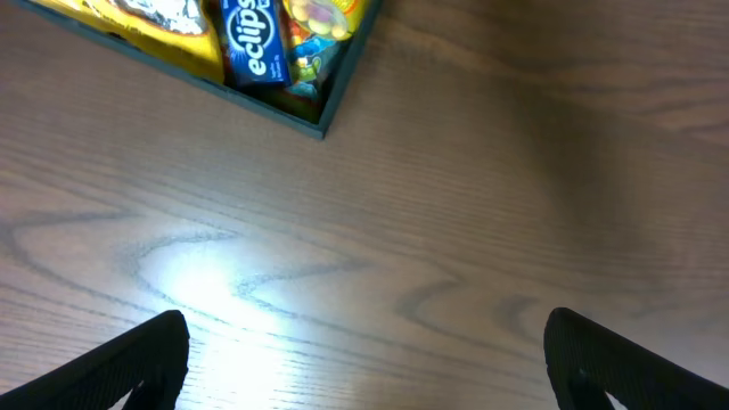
To bring the jaws onto the yellow candy packet located at (165,26) vertically in the wrist view, the gripper should travel 3.0 in up.
The TCP must translate sideways to align with the small blue packet located at (256,52), by 2.8 in to the left.
Seen from the camera, the small blue packet located at (256,52) lies at a depth of 9.6 in.
In the gripper frame, the vertical correction needed to align with the small blue packet located at (256,52) is 2.4 in up.
The estimated depth of the yellow candy packet located at (165,26) from the camera is 9.1 in.
